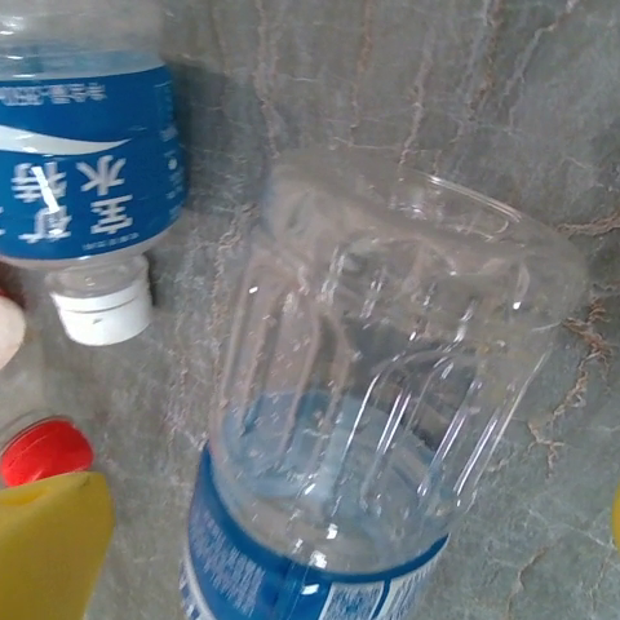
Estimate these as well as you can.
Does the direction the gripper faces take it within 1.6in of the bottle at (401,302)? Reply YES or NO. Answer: YES
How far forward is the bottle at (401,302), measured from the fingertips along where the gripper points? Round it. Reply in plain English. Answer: I'd say 2in.
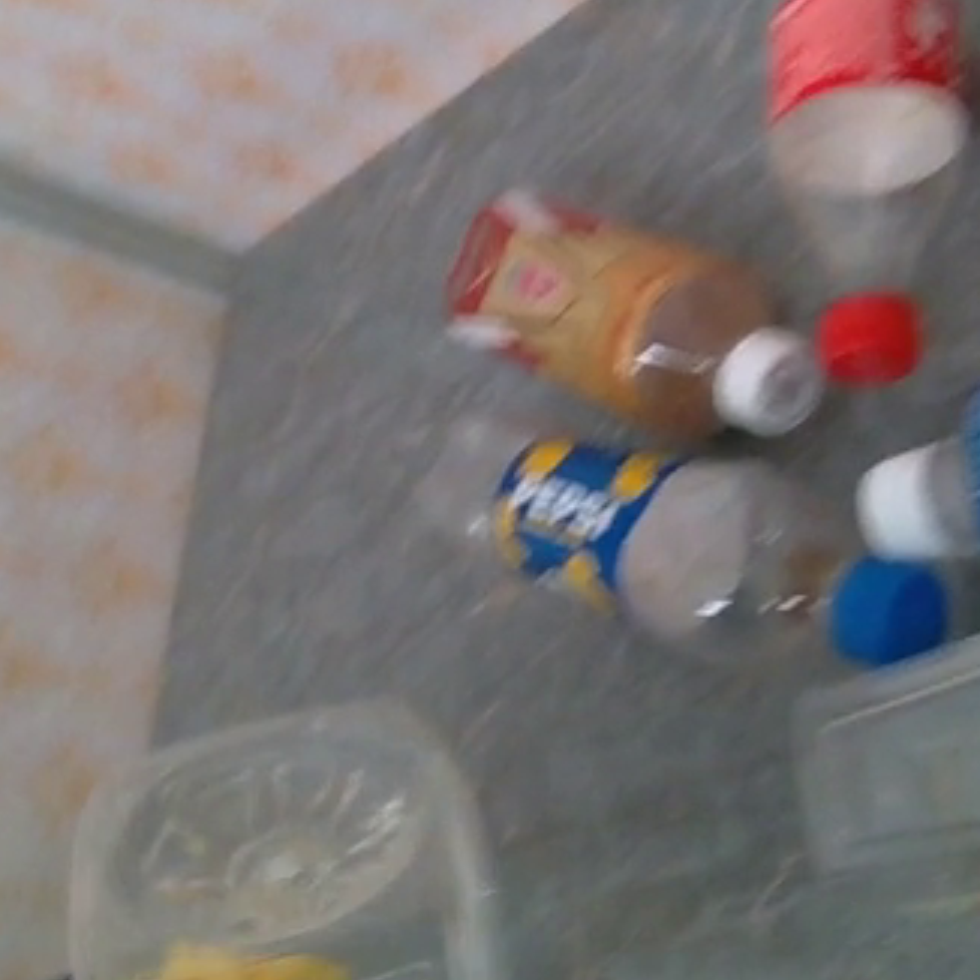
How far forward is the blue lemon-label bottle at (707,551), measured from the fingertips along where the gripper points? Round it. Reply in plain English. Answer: I'd say 9in.
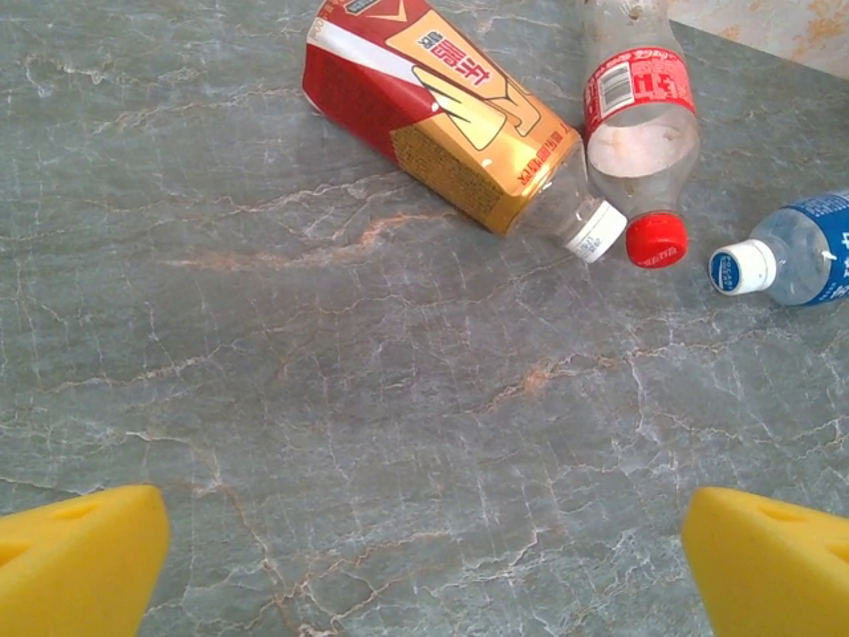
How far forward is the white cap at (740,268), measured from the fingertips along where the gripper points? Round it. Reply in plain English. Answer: I'd say 9in.
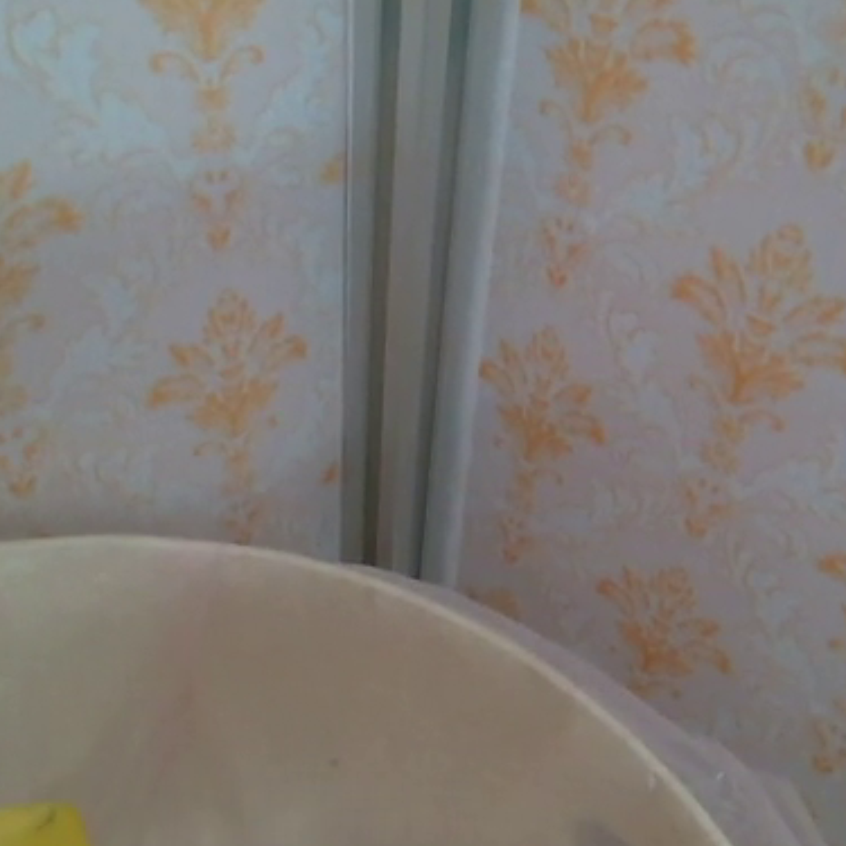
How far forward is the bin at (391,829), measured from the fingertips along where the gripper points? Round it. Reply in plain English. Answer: I'd say 4in.
